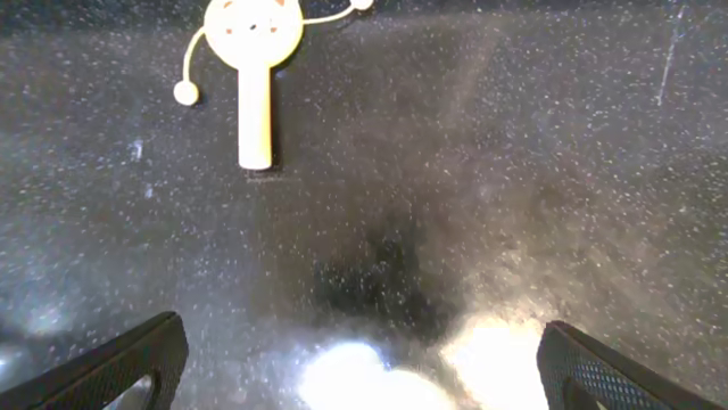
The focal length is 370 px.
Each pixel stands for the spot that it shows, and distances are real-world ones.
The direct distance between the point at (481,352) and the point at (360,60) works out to six inches.
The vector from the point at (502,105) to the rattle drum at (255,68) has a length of five inches.
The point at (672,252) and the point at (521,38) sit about five inches from each other.
